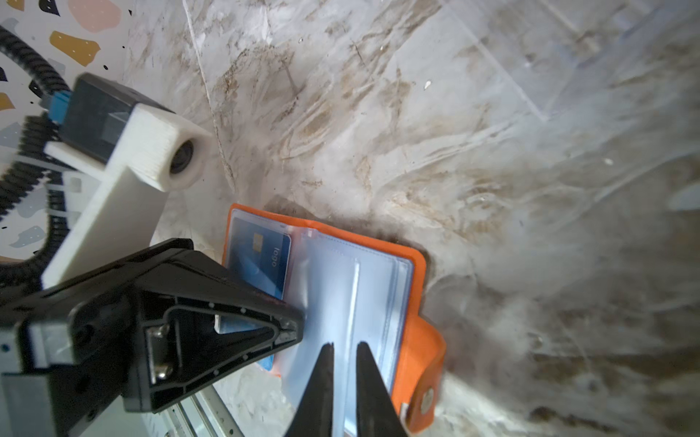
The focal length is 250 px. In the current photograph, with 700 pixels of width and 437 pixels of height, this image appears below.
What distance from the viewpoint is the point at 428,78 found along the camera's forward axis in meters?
0.122

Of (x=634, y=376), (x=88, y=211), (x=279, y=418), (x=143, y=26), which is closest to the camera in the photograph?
(x=634, y=376)

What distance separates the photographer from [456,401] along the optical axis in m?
0.111

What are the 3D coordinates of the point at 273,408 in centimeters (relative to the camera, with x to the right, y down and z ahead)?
(-5.3, 13.1, 17.9)

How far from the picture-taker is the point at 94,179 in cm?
10.9

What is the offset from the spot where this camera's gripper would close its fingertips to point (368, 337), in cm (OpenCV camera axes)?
(1.2, 0.6, 2.8)

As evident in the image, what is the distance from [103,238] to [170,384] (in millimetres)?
72

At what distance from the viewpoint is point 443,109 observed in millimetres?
117

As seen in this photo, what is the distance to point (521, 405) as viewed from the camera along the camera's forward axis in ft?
0.321

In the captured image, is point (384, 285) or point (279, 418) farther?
point (279, 418)

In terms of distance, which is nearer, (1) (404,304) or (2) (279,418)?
(1) (404,304)

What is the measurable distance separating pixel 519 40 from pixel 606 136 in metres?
0.049

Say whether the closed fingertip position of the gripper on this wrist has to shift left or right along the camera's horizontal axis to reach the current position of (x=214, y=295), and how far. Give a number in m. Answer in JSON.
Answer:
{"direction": "left", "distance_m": 0.064}

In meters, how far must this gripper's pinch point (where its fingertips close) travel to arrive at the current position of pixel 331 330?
0.043

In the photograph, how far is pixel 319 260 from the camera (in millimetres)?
144

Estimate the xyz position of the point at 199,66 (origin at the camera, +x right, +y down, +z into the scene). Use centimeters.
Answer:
(-15.2, -14.6, 25.4)

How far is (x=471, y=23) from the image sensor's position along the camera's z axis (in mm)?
111

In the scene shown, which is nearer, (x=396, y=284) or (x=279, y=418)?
(x=396, y=284)

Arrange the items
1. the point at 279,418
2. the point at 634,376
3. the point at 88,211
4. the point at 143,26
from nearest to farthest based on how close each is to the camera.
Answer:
the point at 634,376 < the point at 88,211 < the point at 279,418 < the point at 143,26

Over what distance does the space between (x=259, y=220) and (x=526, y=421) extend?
0.164 metres

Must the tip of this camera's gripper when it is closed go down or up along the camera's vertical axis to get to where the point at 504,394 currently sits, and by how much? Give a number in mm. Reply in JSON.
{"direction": "down", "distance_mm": 18}

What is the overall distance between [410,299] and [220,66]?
9.96 inches

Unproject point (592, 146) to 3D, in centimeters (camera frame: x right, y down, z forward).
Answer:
(8.9, -2.4, 8.8)

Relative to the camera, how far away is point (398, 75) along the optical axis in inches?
5.14

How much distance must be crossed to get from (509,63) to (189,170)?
158 millimetres

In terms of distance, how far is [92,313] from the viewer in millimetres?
92

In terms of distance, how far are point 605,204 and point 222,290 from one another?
16.5cm
